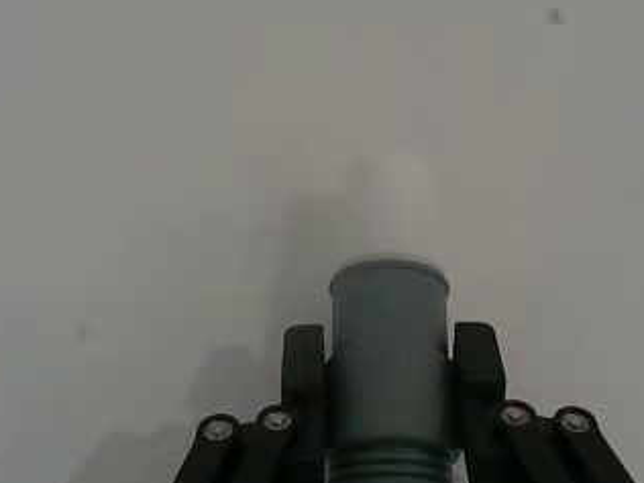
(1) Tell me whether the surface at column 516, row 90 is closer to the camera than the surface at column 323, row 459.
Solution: nope
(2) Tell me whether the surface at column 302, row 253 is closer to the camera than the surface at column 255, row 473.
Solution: nope
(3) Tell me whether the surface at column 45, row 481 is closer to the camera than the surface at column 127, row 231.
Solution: yep
